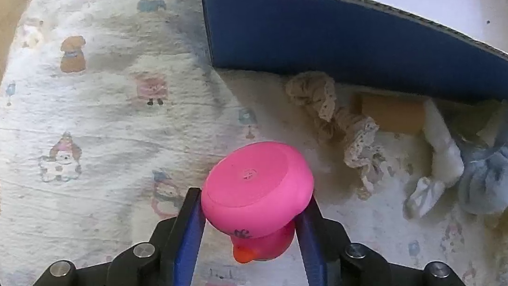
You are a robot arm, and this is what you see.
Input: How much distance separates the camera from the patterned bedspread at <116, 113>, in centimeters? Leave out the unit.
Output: 16.3
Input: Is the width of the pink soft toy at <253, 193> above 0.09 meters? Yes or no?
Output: No
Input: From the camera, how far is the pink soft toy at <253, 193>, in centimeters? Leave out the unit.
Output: 9.9
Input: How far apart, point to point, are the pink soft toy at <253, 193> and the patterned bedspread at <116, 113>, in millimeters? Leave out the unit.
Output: 109
